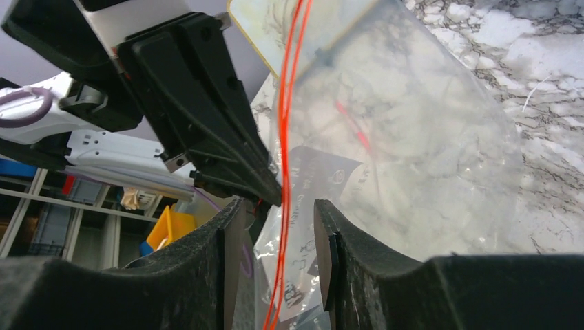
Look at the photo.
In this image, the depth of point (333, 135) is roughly 0.50 metres.
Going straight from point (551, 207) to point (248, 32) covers 0.56 metres.
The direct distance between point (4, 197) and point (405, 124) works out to 2.90 metres.
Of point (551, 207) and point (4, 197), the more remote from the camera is point (4, 197).
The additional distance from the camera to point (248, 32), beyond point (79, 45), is 0.39 metres.
